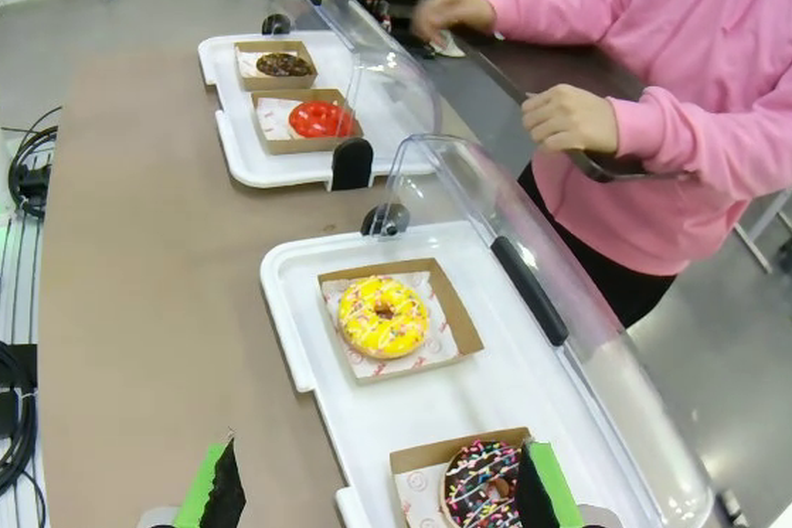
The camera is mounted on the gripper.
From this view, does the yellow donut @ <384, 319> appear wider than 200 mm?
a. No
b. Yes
a. No
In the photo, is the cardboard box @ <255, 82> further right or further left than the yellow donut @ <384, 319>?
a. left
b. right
a. left
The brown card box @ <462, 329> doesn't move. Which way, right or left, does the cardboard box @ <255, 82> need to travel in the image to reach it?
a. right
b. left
a. right
